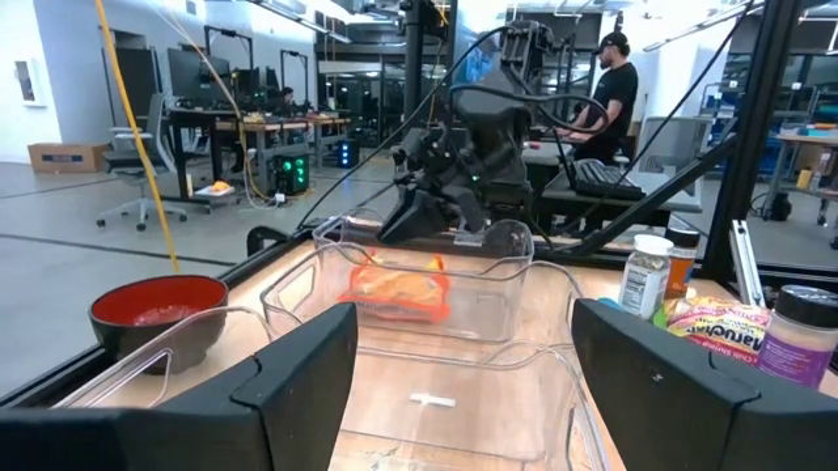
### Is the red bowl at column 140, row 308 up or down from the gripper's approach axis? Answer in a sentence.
Move down.

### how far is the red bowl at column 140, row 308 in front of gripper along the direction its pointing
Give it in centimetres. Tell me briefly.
27.4 cm along the approach axis.

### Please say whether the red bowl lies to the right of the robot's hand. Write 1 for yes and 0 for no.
0

